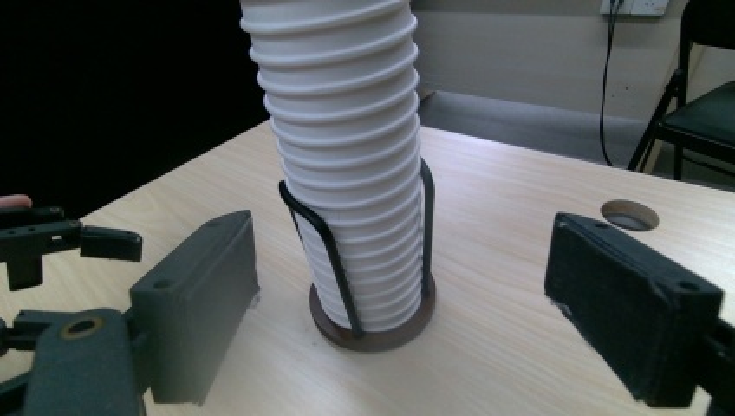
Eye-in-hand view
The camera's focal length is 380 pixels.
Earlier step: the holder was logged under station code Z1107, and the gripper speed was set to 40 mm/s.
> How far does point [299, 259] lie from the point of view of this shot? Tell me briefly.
Around 0.377m.
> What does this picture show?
It shows a white ridged stack, likely of cups, in a holder on a pale table between two dark gripper jaws.
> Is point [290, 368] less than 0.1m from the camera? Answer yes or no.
no
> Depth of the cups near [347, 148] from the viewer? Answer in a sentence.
It's about 0.192m away.
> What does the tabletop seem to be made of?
The tabletop seems to be made of light-coloured wood or a wood-look laminate.
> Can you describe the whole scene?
A tall white ridged column, which looks like a stack of disposable cups, stands in a holder with a round brown base and black side supports on a pale table. Dark gripper jaws are visible on both sides, with another dark mechanical part at the left. Behind the table are a pale wall, a hanging cable and part of a black chair, while the upper left is very dark.
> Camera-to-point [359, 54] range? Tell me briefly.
Close to 0.165m.
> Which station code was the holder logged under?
The holder was logged under station code Z1107.
